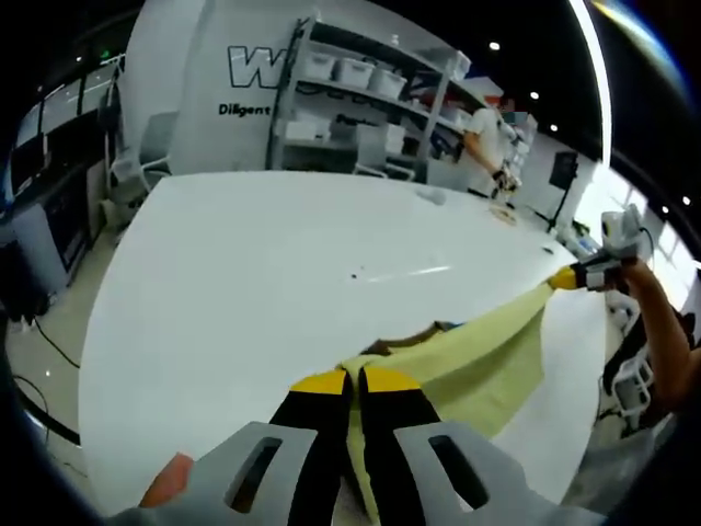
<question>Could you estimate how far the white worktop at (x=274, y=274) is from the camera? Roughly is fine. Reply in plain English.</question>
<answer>The white worktop at (x=274, y=274) has a depth from the camera of 0.4 meters.</answer>
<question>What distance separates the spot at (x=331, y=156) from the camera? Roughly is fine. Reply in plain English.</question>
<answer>From where the picture was taken, the spot at (x=331, y=156) is about 2.4 meters away.</answer>
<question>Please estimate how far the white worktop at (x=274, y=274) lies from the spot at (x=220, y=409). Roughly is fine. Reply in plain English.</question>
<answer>The actual distance between the white worktop at (x=274, y=274) and the spot at (x=220, y=409) is close to 0.2 meters.</answer>
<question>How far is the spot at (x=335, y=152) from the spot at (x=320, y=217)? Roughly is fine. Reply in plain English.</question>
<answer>In the real scene, the spot at (x=335, y=152) and the spot at (x=320, y=217) are separated by 2.1 meters, point to point.</answer>
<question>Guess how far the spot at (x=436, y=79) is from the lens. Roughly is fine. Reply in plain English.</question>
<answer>The range from the camera to the spot at (x=436, y=79) is 2.0 meters.</answer>
